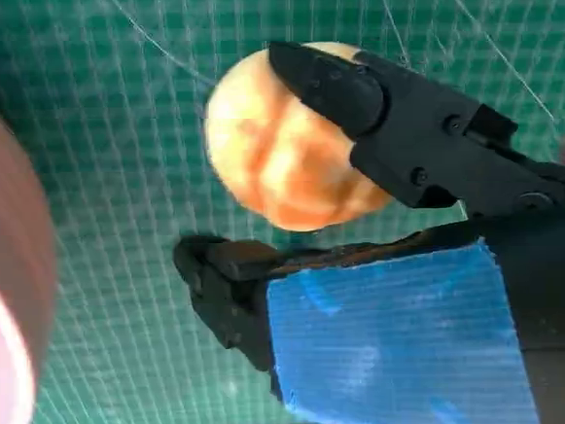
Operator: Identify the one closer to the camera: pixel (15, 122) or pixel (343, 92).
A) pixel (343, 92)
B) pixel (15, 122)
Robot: A
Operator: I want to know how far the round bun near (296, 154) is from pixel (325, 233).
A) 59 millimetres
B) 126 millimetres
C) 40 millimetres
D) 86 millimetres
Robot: D
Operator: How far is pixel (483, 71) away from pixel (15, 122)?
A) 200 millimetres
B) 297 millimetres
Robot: A
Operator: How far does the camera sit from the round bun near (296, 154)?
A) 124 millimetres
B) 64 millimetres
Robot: A
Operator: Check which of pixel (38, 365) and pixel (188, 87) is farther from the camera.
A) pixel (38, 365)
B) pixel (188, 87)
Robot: B
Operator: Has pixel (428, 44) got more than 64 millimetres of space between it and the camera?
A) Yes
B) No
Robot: A
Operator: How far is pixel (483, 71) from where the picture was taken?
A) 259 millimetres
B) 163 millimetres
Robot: B
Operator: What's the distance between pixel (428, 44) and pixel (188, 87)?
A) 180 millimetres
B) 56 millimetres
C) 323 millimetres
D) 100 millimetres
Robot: D
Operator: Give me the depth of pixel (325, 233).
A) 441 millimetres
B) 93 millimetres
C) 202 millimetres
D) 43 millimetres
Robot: C
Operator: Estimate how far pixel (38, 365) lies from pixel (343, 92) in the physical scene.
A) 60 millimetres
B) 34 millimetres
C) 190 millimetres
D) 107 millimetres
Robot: D
